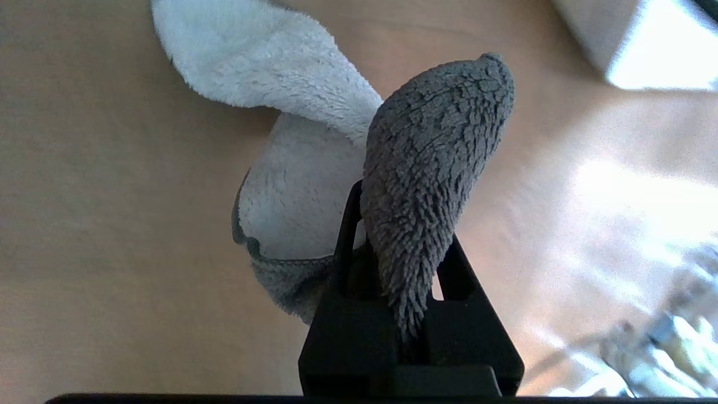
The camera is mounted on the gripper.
Is the wood planks near [100, 225] at a shallower depth than the spot at [541, 331]?
=> yes
In this picture, how far from the camera is the spot at [72, 53]? [inches] Round it. Reply in plain English.
=> The estimated depth of the spot at [72, 53] from the camera is 8 inches.
I need to know: is the spot at [452, 35] over 9 inches from the camera?
=> yes
